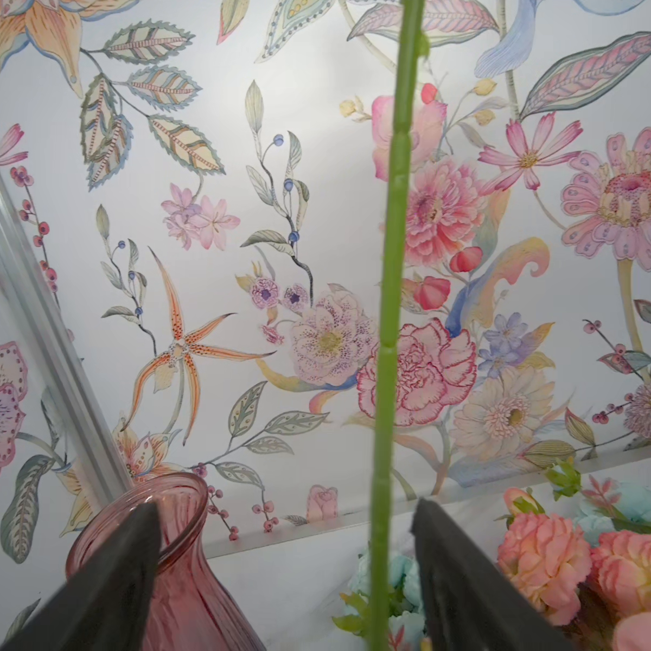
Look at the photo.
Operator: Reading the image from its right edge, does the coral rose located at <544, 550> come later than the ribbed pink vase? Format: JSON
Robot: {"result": "no"}
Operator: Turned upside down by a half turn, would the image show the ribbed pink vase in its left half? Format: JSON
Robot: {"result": "no"}
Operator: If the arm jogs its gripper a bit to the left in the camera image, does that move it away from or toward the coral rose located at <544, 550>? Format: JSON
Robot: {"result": "away from"}
